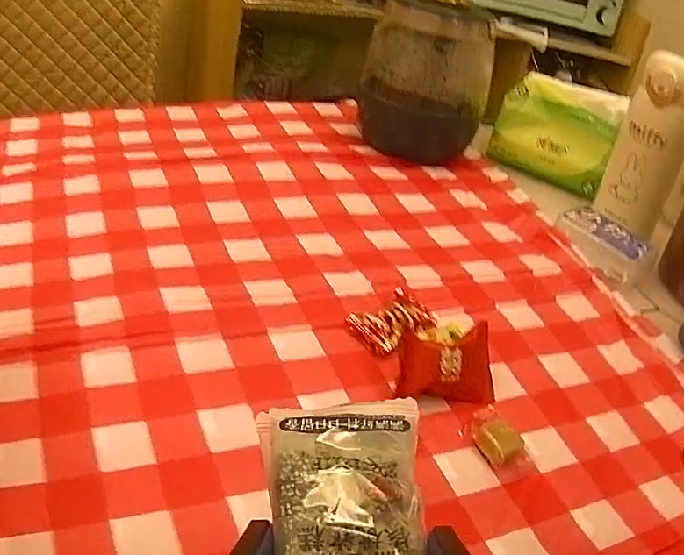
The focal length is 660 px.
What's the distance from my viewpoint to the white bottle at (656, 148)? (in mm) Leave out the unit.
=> 552
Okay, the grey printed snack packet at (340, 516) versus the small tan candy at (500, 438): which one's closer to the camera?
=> grey printed snack packet
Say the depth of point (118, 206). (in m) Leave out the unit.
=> 0.491
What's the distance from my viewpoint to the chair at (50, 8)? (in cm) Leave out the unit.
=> 105.3
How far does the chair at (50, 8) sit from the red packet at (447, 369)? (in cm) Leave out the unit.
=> 107.2
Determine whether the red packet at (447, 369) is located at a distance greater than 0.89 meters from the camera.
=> No.
